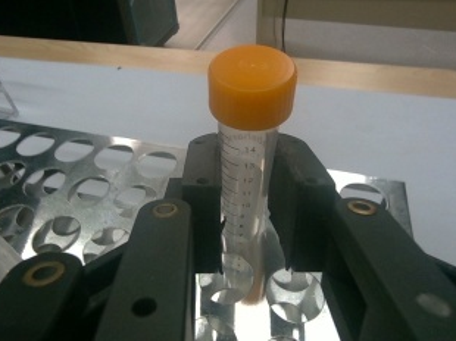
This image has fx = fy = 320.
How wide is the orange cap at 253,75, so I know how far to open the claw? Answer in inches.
Close to 0.7 in.
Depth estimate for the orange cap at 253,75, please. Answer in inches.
About 2.5 in from the camera.
